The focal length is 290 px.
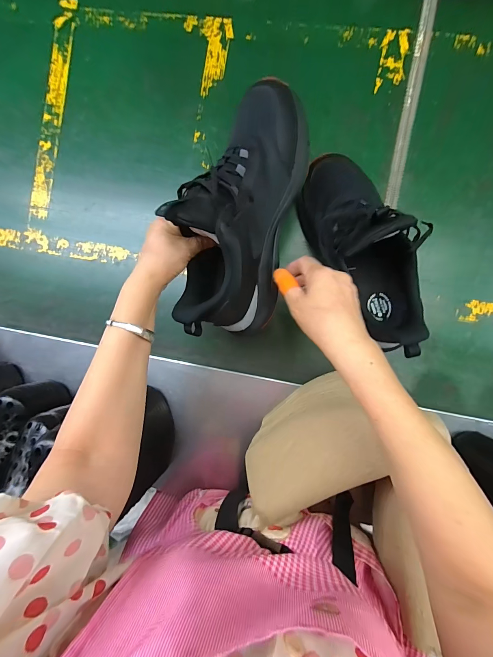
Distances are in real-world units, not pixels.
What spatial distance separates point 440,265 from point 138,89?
0.615 meters

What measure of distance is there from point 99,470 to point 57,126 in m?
0.616

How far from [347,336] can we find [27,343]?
58.0 cm

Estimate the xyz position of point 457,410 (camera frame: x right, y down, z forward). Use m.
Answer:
(0.354, 0.137, 0.492)

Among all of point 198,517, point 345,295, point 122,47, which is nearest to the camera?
point 345,295

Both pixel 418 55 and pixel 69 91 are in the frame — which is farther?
pixel 69 91

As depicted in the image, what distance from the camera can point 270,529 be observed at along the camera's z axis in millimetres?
360

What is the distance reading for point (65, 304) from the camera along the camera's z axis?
556mm

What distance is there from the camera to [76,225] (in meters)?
0.548

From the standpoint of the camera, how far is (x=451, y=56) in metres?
0.479

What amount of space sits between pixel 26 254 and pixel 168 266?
39.6 cm

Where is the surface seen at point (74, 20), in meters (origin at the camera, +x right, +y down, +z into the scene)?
(-0.314, -0.562, 0.534)

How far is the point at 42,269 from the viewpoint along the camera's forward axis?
0.559 meters

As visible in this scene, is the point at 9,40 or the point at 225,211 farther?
the point at 9,40

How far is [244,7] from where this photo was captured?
51.9 centimetres

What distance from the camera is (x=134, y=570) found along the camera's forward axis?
0.700ft

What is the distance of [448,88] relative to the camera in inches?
18.89

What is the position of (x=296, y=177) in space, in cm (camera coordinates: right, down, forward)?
(6.3, -19.0, 36.8)

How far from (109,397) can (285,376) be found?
0.993 feet

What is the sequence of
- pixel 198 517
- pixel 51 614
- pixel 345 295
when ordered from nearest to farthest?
pixel 51 614 < pixel 345 295 < pixel 198 517

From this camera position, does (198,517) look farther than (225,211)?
Yes

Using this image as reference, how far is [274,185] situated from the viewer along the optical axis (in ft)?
1.154

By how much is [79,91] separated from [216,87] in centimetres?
25.4
